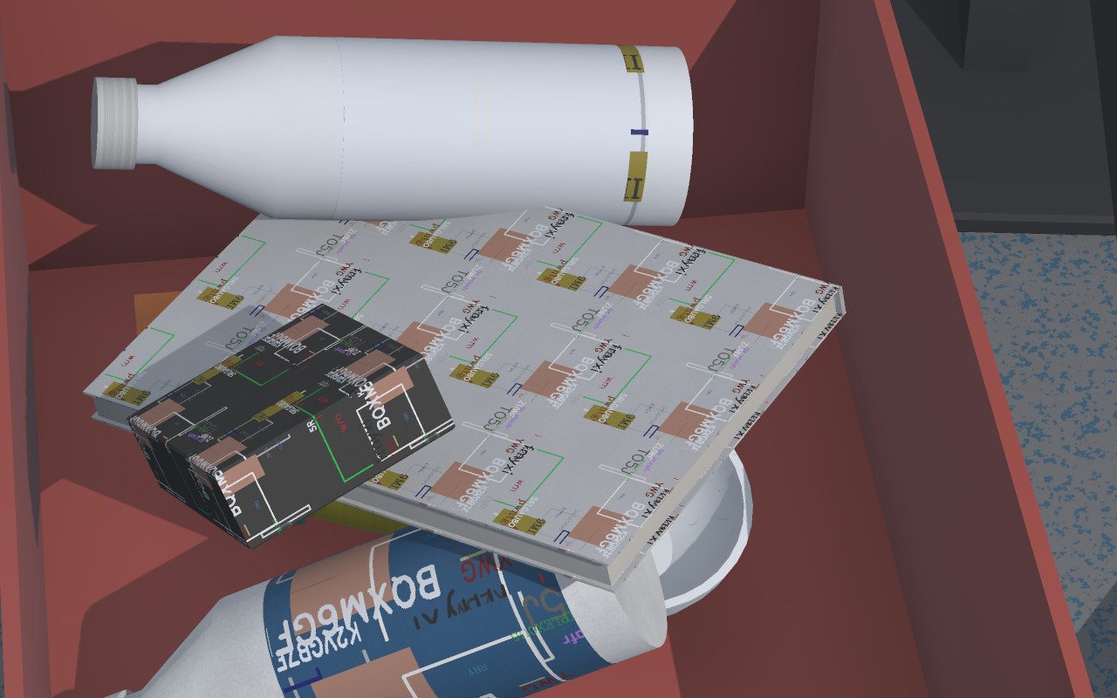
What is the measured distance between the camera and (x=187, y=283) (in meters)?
1.451

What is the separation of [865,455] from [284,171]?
24.7 centimetres

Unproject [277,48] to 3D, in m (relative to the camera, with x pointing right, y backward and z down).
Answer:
(-0.091, -1.288, -0.098)

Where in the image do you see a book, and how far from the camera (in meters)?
(523, 363), 1.245 meters

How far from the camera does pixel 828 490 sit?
138.2 centimetres

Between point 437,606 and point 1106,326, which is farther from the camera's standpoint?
point 1106,326

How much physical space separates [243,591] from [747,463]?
216 millimetres

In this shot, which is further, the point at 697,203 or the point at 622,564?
the point at 697,203

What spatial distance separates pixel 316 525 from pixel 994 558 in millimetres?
277

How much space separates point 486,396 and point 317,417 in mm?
86

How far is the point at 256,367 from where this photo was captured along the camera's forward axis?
1217mm

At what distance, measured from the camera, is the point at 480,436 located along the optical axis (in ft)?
4.007

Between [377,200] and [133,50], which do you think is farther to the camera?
[133,50]

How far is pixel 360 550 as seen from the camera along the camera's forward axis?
1244mm

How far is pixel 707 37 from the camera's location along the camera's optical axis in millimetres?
1418

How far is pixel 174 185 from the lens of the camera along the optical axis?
1.434 m

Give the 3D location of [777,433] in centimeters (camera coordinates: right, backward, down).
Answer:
(7.8, -140.1, 3.0)

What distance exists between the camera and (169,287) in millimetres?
1450
